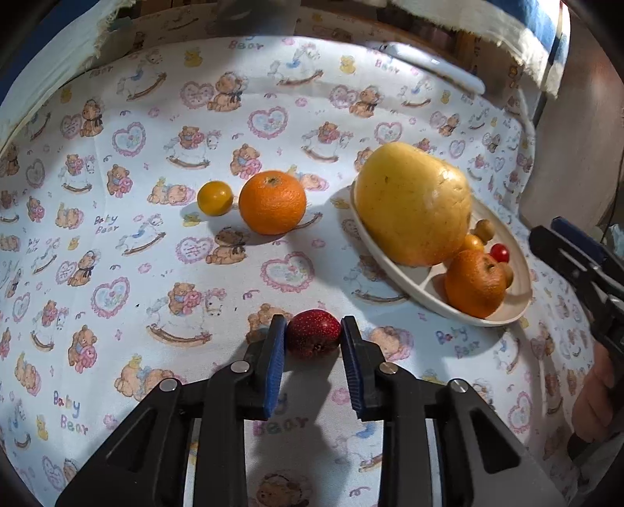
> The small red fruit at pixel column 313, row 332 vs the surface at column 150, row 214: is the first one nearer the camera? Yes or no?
yes
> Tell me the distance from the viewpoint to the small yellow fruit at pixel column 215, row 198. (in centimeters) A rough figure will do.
about 17 centimeters
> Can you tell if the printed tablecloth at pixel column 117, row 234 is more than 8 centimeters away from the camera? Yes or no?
yes
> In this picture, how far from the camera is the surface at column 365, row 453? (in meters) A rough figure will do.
about 0.09 meters
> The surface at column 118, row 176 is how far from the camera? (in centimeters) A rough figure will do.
about 16 centimeters
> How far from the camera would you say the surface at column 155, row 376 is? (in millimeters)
about 99 millimeters
